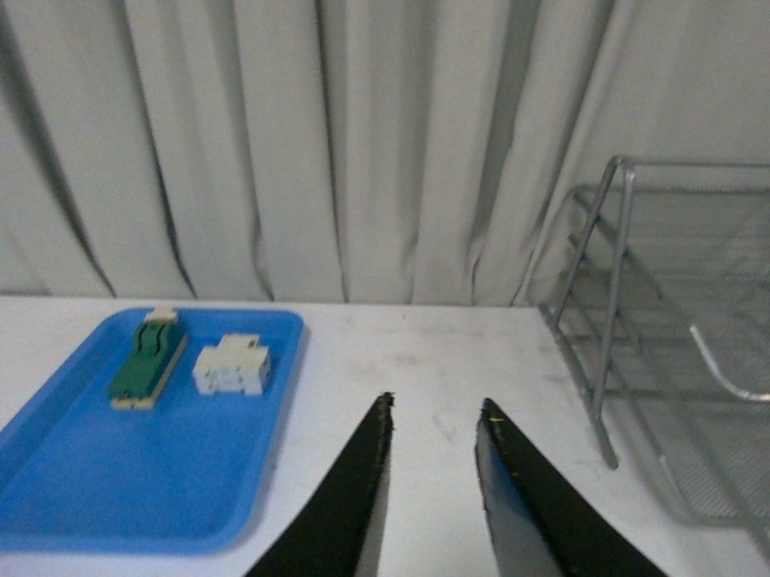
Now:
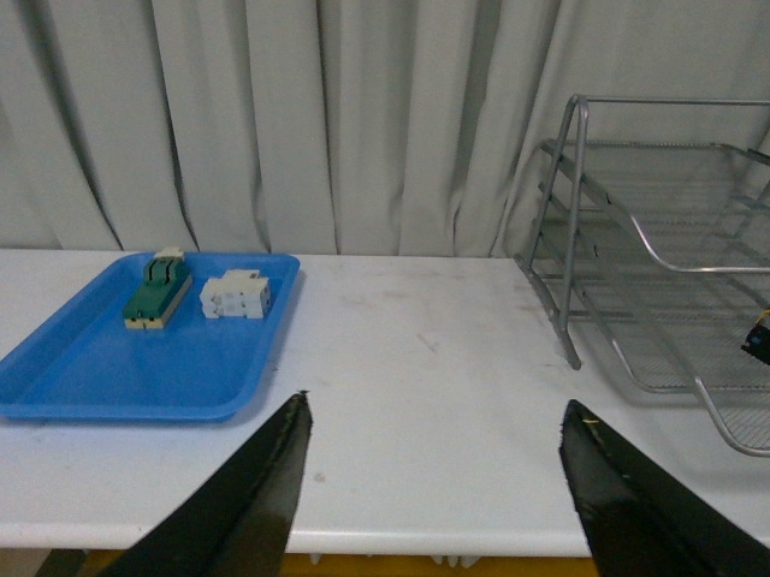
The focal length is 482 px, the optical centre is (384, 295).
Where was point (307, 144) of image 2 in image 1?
[310, 195]
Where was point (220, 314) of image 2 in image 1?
[216, 389]
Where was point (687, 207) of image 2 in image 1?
[736, 260]
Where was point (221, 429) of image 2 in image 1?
[213, 557]
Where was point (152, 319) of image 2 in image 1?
[140, 398]
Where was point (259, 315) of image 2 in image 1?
[258, 391]
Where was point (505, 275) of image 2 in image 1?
[529, 332]
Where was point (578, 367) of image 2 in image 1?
[614, 465]
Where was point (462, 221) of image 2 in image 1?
[482, 272]
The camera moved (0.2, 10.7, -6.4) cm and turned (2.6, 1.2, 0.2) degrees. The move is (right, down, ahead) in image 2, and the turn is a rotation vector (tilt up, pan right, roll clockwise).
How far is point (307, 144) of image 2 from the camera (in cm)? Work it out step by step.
In image 1: (310, 195)
Lens distortion: small
Without the rotation = (310, 195) rotated by (-2.6, -1.2, -0.2) degrees = (300, 218)
Shift in y = 218 - 144 = 74 px
Pixels from centre = 218 - 295 = -77 px
Depth = (focal length * move down - pixels from centre * move ahead) / shift = (482 * 10.7 - (-77) * (-6.4)) / 74 = (5157.4 - 492.8) / 74 = 4664.6 / 74 = 63.0 cm
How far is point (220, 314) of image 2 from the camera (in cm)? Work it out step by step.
In image 1: (216, 389)
Lens distortion: small
Without the rotation = (216, 389) rotated by (-2.6, -1.2, -0.2) degrees = (203, 413)
Shift in y = 413 - 314 = 99 px
Pixels from centre = 413 - 295 = 118 px
Depth = (focal length * move down - pixels from centre * move ahead) / shift = (482 * 10.7 - 118 * (-6.4)) / 99 = (5157.4 - (-755.2)) / 99 = 5912.6 / 99 = 59.7 cm
